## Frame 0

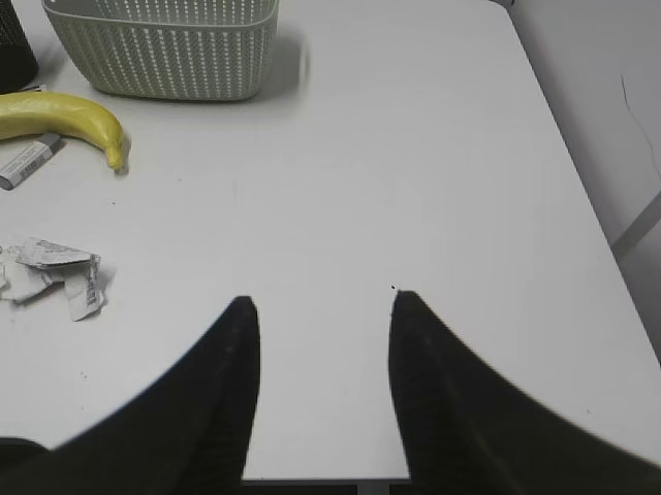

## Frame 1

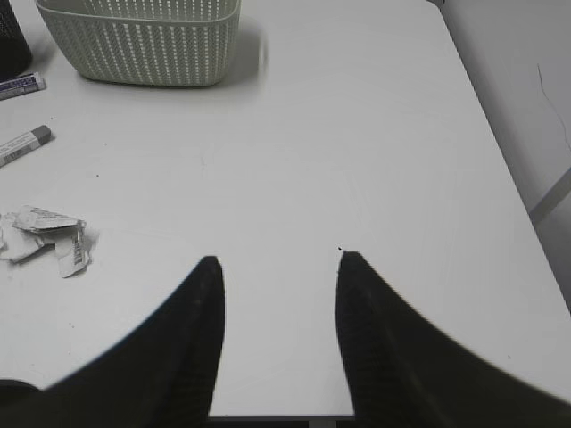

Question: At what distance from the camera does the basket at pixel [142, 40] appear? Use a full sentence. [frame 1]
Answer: The photo places the basket at pixel [142, 40] at a depth of 44.8 cm.

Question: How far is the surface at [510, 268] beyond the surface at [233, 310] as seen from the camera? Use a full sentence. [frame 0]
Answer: How much farther the surface at [510, 268] is than the surface at [233, 310] from the camera: 30.8 cm.

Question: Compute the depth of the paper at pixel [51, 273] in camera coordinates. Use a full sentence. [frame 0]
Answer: The distance between the lens and the paper at pixel [51, 273] is 37.1 cm.

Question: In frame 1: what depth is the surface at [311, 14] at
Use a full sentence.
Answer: The surface at [311, 14] sits 62.8 cm from the camera.

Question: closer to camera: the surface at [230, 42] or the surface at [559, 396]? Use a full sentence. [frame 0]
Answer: Of the surface at [230, 42] and the surface at [559, 396], the one in front from the camera's view is the surface at [559, 396].

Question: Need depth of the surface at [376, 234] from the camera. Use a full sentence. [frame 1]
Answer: The surface at [376, 234] appears at a camera distance of 40.6 cm.

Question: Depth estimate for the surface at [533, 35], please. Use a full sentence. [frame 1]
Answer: The depth of the surface at [533, 35] is 47.3 cm.

